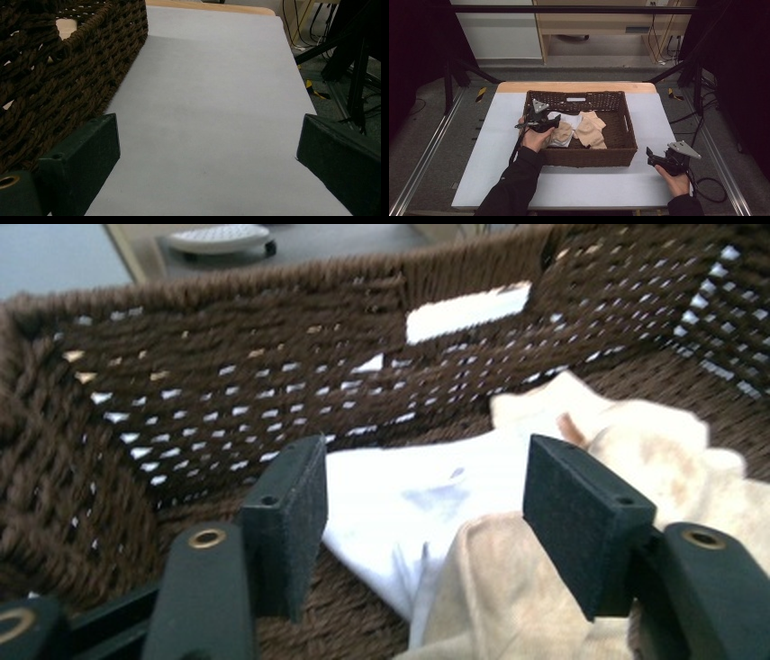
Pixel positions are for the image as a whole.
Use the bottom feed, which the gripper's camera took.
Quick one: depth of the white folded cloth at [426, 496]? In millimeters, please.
Around 177 millimeters.
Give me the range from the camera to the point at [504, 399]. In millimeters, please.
Depth: 247 millimeters.
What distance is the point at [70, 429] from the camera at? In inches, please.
Around 5.4 inches.
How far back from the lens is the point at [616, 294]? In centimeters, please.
It's 23.7 centimeters away.
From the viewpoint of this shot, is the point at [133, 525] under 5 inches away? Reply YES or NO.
NO.
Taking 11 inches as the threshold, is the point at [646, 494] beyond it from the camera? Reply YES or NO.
NO.
